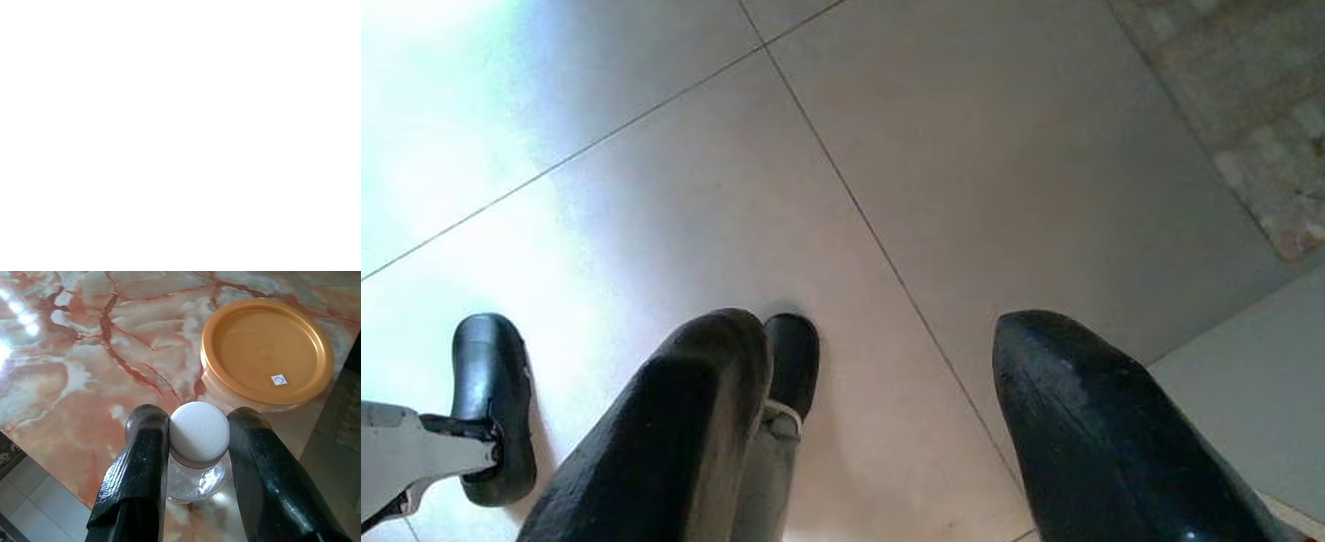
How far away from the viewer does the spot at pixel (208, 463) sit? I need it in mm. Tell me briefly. Depth: 95 millimeters.
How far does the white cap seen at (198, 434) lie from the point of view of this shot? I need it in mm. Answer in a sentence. Its depth is about 94 millimeters.
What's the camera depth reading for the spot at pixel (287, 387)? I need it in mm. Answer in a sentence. Its depth is about 206 millimeters.
